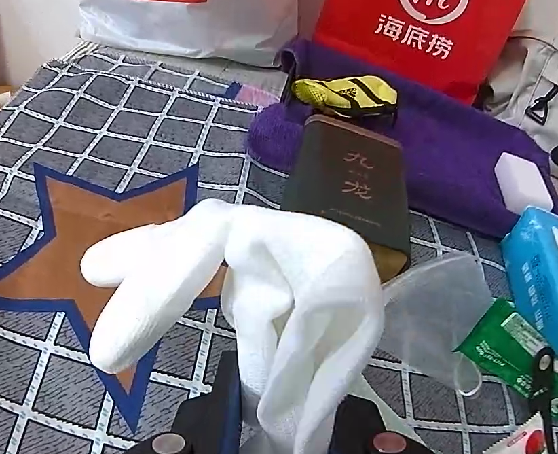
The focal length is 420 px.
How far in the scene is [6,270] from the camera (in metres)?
0.217

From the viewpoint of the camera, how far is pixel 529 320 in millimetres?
287

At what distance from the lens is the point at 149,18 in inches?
15.36

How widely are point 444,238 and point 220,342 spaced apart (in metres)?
0.221

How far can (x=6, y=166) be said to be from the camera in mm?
266

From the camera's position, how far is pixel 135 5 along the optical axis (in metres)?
0.378

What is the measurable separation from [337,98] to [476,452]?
326 mm

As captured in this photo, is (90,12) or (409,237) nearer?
(409,237)

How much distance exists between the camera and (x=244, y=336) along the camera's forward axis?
0.090 metres

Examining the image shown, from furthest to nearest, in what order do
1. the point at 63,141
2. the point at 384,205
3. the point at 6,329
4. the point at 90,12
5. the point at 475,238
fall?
1. the point at 90,12
2. the point at 475,238
3. the point at 63,141
4. the point at 384,205
5. the point at 6,329

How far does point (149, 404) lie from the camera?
192 millimetres

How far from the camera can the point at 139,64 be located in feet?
1.324

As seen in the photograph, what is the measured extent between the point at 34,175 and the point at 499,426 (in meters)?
0.376

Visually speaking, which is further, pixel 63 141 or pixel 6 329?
pixel 63 141

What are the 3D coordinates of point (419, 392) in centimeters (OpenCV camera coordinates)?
(8.9, 10.3, 23.9)

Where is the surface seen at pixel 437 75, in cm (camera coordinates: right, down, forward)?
(19.9, -19.4, 47.7)

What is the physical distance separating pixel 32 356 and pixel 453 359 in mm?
266

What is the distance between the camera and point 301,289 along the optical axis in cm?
8.3

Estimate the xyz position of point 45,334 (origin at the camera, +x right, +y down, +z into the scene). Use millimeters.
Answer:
(-130, 58, 200)

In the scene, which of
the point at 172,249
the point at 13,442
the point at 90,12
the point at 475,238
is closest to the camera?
the point at 172,249

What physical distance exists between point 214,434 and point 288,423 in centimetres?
1.7

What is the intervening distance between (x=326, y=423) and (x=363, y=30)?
18.72 inches

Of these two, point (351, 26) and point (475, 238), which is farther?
point (351, 26)
